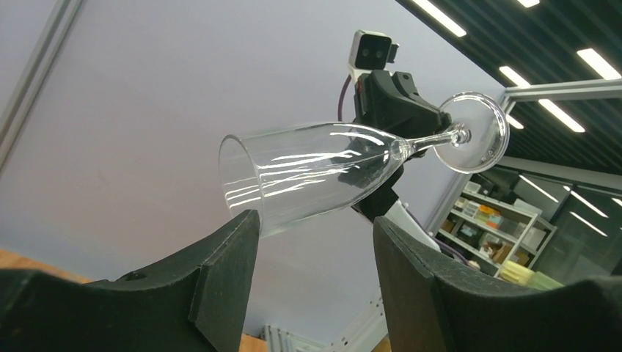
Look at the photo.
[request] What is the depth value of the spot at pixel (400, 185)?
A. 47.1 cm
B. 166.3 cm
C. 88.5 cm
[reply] C.
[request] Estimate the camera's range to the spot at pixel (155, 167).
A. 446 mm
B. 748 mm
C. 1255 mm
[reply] B.
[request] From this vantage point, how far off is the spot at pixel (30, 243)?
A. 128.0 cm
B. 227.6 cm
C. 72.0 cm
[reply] C.
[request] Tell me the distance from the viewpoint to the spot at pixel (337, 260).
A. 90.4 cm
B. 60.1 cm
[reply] A.
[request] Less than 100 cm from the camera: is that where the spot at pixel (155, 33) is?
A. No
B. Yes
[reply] B.
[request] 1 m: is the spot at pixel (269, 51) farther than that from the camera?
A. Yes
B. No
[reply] B.
